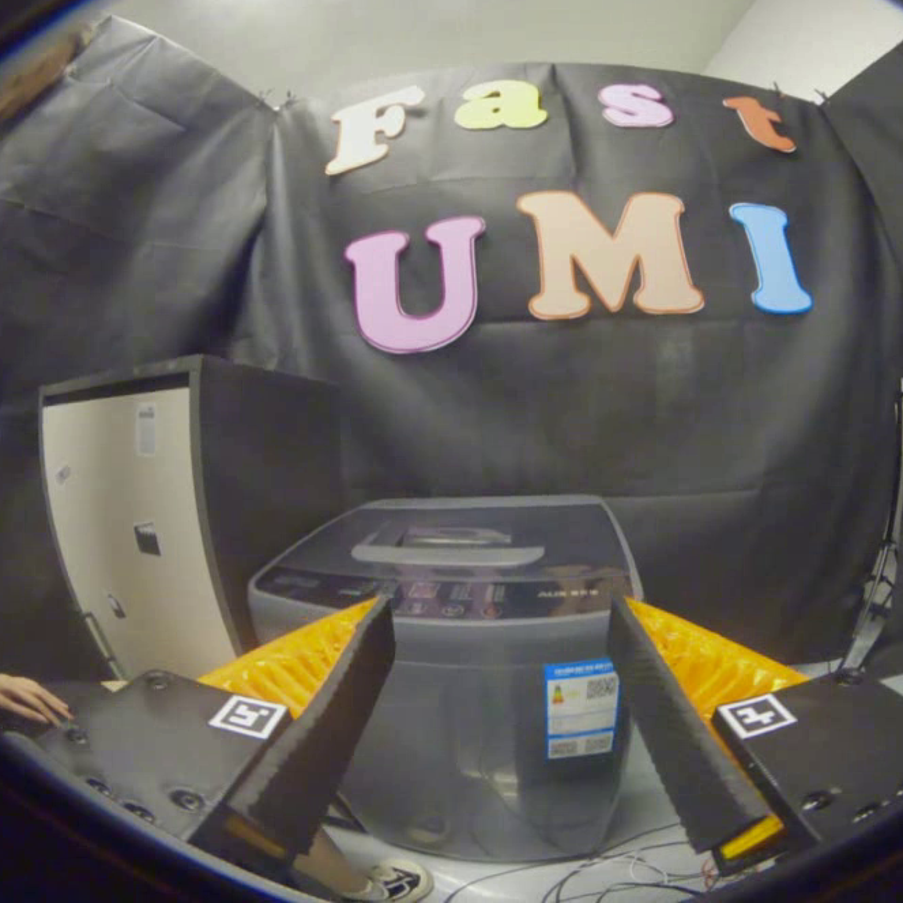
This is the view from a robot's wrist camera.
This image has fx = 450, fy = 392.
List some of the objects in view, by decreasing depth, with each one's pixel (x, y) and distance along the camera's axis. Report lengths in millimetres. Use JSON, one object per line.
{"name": "pink letter U", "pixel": [382, 322], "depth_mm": 830}
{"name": "blue letter I", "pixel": [779, 290], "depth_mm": 733}
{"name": "gray washing machine", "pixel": [497, 729], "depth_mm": 328}

